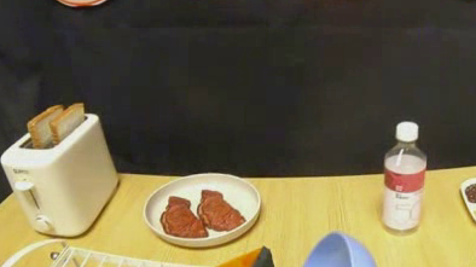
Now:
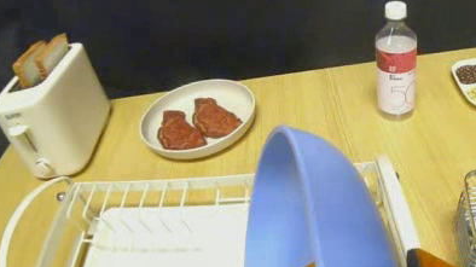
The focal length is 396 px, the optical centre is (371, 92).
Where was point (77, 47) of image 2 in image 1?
[93, 119]
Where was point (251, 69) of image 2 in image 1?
[261, 169]
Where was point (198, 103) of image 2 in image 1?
[205, 194]
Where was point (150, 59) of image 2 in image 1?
[162, 143]
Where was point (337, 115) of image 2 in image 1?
[342, 225]
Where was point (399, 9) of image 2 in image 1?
[411, 131]
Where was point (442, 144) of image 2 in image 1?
[443, 260]
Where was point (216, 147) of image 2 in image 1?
[217, 241]
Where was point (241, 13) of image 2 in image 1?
[257, 110]
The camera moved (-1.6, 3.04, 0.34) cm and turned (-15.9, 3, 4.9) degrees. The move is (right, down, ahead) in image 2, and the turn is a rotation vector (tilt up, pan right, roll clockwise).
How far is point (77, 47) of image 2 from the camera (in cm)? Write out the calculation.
Match in image 1: (93, 119)
Lens distortion: too large to triangulate
Depth by eye ~ 50.7 cm
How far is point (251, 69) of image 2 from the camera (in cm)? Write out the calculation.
Match in image 1: (261, 169)
Lens distortion: too large to triangulate
Depth by eye ~ 79.3 cm
